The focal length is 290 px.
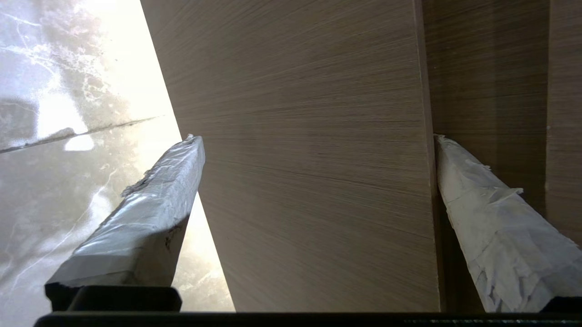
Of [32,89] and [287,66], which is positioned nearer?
[287,66]

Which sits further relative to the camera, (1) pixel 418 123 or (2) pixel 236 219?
(2) pixel 236 219

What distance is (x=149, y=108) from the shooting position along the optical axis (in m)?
0.414

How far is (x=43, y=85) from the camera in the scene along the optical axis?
0.343m

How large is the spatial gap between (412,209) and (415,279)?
0.034 meters

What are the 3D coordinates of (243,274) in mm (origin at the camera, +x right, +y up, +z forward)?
(-40, -92, 243)

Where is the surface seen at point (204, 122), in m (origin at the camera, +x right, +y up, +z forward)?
(-0.060, 0.029, 0.204)

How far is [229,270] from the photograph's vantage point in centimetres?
26.1

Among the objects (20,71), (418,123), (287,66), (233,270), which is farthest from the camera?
(20,71)

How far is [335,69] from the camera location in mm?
115

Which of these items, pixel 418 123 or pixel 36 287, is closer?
pixel 418 123

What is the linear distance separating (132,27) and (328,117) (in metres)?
0.392

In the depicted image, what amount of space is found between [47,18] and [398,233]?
0.446m

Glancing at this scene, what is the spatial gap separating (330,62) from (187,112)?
0.139 metres

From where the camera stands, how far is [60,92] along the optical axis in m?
0.353

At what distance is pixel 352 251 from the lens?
0.143 metres

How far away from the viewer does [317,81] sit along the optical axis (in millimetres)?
124

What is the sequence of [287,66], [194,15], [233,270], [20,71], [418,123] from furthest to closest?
[20,71]
[233,270]
[194,15]
[287,66]
[418,123]

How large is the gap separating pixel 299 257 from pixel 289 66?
0.359ft

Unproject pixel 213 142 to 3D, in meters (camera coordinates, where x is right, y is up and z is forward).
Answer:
(-0.054, 0.015, 0.204)

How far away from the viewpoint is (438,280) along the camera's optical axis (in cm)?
11.6

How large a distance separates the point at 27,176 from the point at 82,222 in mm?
80

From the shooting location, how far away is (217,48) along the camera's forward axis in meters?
0.165
